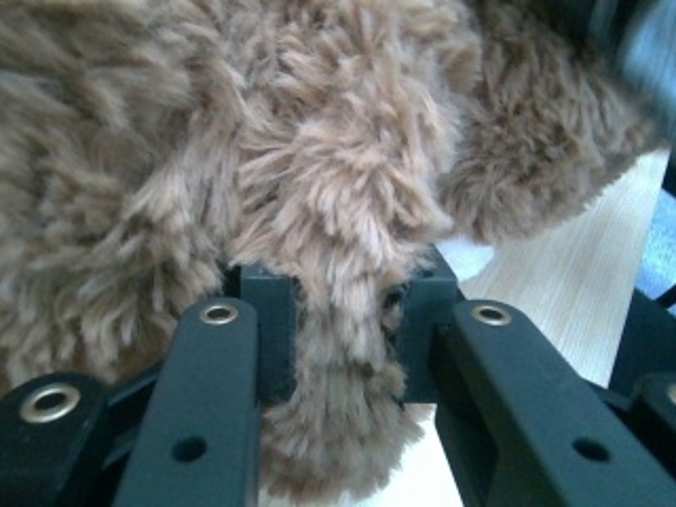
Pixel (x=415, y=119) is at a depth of 0.080 m.
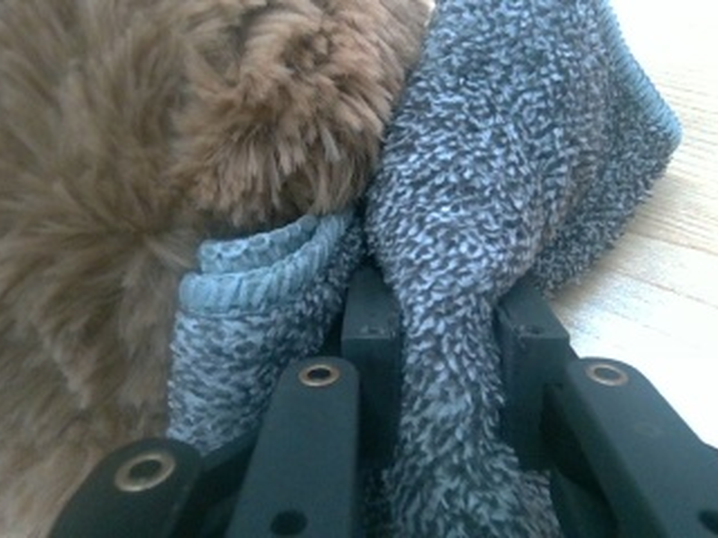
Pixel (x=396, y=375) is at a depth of 0.075 m.
